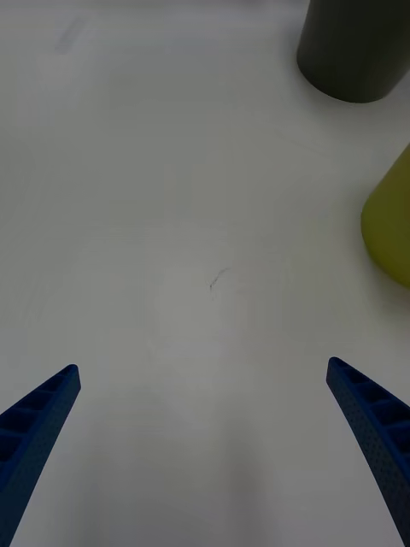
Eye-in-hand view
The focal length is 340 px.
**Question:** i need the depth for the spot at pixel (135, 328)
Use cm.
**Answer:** 32.6 cm

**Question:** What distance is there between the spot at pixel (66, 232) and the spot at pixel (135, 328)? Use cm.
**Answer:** 12.9 cm

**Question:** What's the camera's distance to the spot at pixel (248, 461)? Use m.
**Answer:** 0.295 m

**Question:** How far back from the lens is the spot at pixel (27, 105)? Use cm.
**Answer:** 42.1 cm

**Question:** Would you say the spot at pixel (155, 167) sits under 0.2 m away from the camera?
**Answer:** No

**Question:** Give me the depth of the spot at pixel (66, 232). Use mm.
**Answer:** 357 mm

